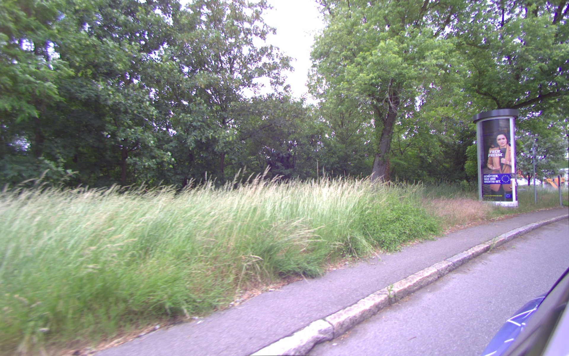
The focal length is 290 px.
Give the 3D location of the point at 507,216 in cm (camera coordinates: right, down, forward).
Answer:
(779, 138, 1011)

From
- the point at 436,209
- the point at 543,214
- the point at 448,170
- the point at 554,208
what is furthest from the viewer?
the point at 448,170

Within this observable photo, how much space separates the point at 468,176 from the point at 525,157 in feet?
31.7

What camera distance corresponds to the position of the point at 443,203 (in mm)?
9517

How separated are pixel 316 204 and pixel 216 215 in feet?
5.85

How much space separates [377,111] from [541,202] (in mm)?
8561

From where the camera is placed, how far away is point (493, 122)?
12408 millimetres

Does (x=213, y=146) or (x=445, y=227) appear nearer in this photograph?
(x=445, y=227)

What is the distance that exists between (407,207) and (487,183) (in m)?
8.11

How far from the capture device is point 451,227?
7790 mm

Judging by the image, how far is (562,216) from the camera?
10041mm

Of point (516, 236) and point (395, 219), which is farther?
point (516, 236)

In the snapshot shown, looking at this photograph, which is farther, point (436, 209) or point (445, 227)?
point (436, 209)

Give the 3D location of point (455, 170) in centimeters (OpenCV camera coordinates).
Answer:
(1346, -34, 2263)

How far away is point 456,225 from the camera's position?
8.21m

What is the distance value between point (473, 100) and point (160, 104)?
17.8m

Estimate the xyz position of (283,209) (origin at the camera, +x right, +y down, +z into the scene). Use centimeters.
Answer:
(7, 76, 662)

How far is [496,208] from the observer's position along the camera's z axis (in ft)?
38.4

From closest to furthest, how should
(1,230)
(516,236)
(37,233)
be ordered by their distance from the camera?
(1,230), (37,233), (516,236)

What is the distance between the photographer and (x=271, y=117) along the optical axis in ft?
56.1

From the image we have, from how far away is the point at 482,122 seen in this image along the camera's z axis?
12843 mm

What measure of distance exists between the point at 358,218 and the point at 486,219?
5833 millimetres

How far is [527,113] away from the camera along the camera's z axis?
16979 millimetres
